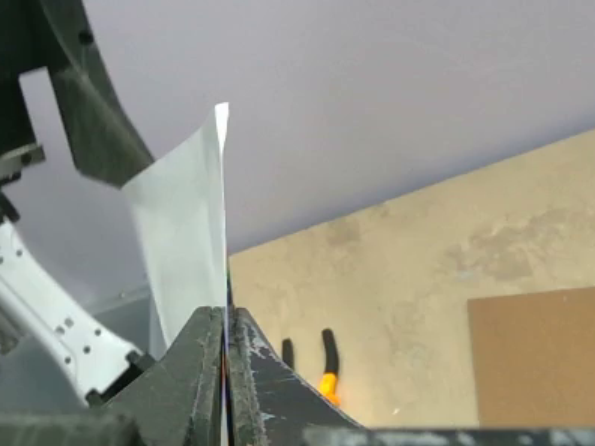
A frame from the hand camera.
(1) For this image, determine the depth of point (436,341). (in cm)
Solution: 66
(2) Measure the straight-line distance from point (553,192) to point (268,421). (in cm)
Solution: 73
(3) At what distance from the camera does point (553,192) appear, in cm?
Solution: 75
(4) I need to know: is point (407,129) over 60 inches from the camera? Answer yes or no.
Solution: No.
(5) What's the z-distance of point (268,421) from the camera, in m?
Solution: 0.08
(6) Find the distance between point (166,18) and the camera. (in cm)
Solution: 66
